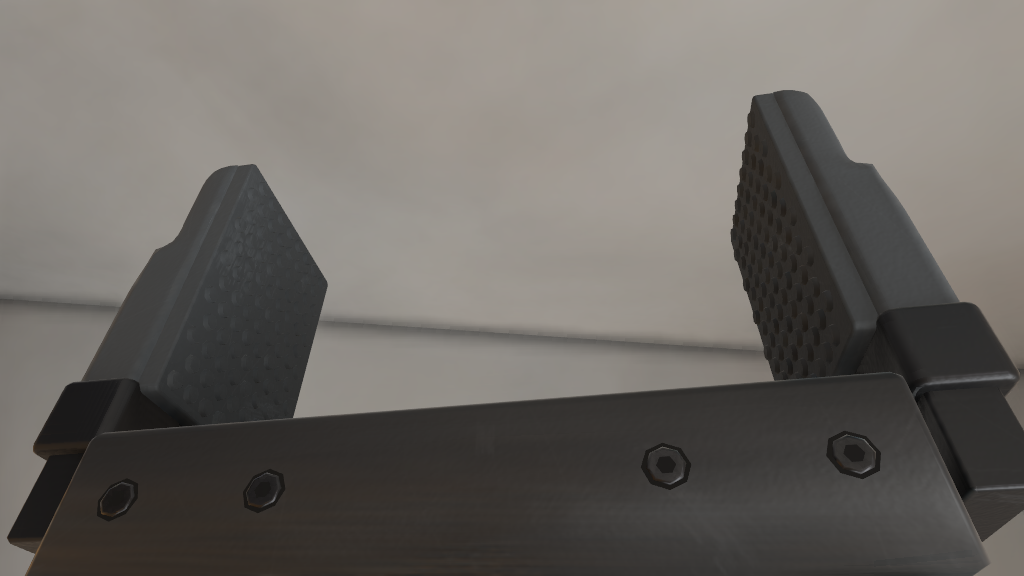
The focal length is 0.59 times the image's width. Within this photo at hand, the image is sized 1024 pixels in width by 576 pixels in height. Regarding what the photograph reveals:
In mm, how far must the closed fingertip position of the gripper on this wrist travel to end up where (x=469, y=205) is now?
618

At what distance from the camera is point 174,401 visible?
0.09 meters

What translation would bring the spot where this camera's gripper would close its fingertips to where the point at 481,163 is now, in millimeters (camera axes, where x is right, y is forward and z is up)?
(-33, 549, 120)

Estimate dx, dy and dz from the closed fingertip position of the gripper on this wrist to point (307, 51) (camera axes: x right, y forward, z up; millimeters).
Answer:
(-187, 435, 200)

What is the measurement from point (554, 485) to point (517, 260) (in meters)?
0.77

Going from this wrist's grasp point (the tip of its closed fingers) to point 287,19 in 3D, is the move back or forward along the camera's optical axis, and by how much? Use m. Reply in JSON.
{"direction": "forward", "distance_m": 0.407}

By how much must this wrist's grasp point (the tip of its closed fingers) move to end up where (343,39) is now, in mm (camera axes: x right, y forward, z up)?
(-151, 422, 206)

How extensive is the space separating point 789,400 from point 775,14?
0.55 meters

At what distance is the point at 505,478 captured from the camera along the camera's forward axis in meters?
0.06

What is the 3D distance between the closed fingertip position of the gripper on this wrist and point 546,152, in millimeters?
547

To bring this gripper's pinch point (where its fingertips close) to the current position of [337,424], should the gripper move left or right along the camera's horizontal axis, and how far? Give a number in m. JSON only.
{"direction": "left", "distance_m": 0.019}

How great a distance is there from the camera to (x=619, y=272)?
849 mm

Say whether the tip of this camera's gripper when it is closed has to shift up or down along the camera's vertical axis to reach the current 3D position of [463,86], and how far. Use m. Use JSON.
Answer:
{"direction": "up", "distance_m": 0.176}

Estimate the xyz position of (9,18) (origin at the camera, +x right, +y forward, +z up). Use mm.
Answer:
(-450, 548, 241)

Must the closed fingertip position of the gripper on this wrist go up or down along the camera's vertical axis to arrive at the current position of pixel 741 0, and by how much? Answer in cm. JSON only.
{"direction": "up", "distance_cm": 21.9}

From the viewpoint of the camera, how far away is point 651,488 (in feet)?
0.20

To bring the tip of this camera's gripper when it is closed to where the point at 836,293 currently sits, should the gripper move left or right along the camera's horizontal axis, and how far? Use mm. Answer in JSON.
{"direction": "right", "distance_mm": 44}

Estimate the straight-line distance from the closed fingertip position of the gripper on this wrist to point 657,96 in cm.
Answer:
51.0

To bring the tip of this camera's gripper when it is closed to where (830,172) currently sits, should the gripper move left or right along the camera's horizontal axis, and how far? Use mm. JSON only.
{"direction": "right", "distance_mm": 49}

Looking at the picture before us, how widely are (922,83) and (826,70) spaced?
0.306 feet
